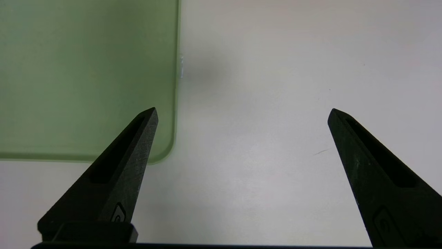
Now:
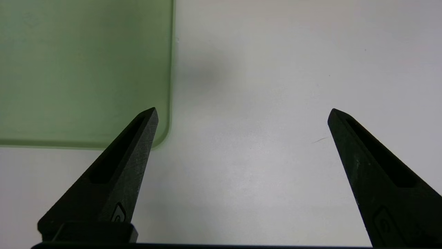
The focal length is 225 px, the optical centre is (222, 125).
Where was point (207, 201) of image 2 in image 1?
[211, 204]
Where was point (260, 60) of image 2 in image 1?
[263, 66]
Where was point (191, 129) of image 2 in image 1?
[196, 134]
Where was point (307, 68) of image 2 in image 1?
[309, 74]
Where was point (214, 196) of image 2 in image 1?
[218, 199]
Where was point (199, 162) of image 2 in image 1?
[203, 166]
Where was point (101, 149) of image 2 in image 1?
hidden
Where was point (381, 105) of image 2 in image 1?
[382, 110]
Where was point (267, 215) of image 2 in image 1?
[269, 217]
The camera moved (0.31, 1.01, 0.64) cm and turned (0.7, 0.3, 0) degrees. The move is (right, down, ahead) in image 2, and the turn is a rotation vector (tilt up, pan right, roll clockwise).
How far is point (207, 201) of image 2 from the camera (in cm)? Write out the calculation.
In image 1: (211, 204)
Lens distortion: small
Corrected for the turn = (211, 204) rotated by (-0.7, -0.3, 0) degrees = (210, 207)
Shift in y = 207 - 201 = 6 px, too small to triangulate
Depth by eye ~ 29.7 cm
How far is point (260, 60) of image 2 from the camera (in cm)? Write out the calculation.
In image 1: (263, 66)
Lens distortion: small
Corrected for the turn = (263, 66) rotated by (-0.7, -0.3, 0) degrees = (262, 69)
Shift in y = 69 - 60 = 9 px, too small to triangulate
Depth by eye ~ 28.6 cm
